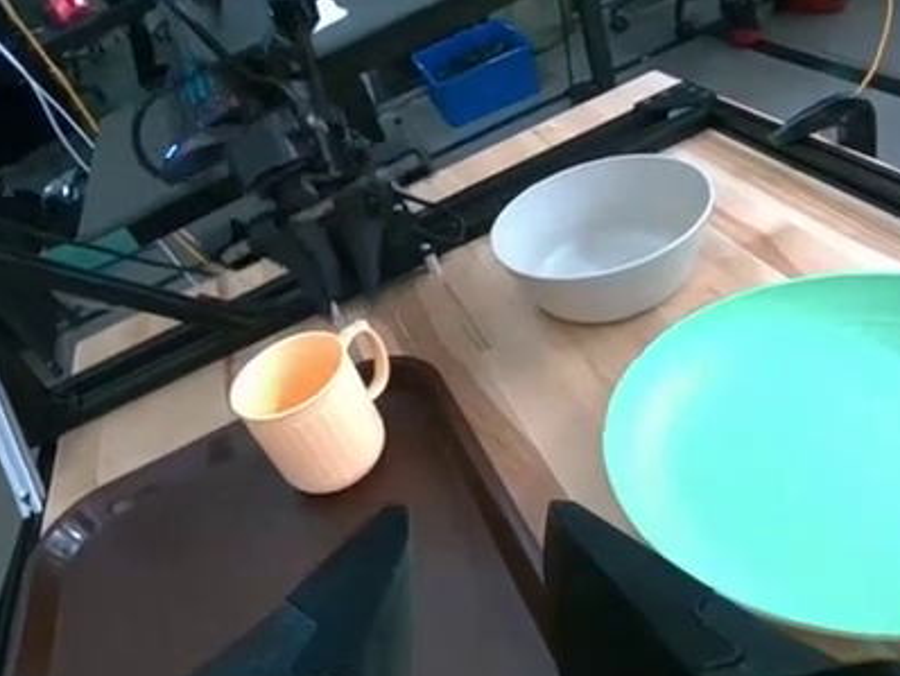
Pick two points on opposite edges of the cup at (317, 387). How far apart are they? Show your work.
True span ~ 11.3 cm
Opposite edges: (280, 339), (374, 463)
Apparent span = sqrt((374 - 280)**2 + (463 - 339)**2) = 156 px
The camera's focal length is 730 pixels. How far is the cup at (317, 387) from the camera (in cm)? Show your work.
Depth = focal length * true span / apparent span = 730 * 11.3 / 156 = 52.9 cm
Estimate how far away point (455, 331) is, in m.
0.63
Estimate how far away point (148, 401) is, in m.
0.73
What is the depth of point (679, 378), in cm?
46.9
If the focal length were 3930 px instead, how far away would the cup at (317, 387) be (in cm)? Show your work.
Depth = focal length * true span / apparent span = 3930 * 11.3 / 156 = 284.7 cm
